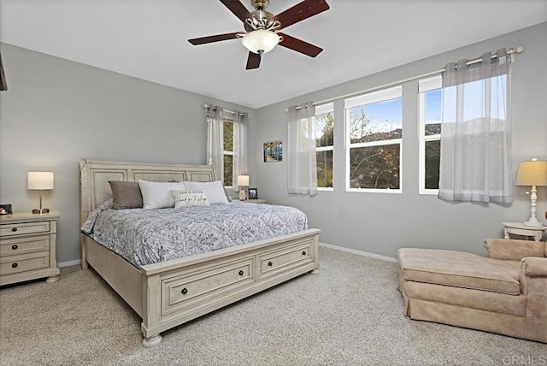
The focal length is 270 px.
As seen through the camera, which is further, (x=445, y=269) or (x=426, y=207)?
(x=426, y=207)

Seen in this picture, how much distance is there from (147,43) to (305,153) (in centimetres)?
277

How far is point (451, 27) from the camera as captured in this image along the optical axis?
8.85ft

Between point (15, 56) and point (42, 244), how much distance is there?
219cm

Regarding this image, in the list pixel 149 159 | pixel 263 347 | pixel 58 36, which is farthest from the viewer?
pixel 149 159

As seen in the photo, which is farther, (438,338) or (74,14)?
(74,14)

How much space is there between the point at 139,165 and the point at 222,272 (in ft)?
8.03

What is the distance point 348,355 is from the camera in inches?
67.7

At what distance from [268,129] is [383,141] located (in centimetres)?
232

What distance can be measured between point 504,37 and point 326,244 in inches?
135

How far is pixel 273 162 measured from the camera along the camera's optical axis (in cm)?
532

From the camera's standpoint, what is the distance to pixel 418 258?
7.68 feet

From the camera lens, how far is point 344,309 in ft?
7.64

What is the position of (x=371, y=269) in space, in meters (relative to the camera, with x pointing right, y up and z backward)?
(1.22, -1.08, -3.33)

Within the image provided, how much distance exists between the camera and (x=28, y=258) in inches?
111

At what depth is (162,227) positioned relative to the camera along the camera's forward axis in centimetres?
210

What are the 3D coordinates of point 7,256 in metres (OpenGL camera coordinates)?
(-2.69, -0.74, -2.70)

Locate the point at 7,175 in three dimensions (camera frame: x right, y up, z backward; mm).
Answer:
(-3053, 83, -3066)

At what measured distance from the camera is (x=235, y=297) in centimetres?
233

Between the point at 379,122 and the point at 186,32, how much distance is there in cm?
285

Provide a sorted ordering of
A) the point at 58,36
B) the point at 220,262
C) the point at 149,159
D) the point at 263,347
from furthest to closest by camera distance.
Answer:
the point at 149,159, the point at 58,36, the point at 220,262, the point at 263,347

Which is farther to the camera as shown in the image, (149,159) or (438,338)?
(149,159)

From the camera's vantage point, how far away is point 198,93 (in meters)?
4.71
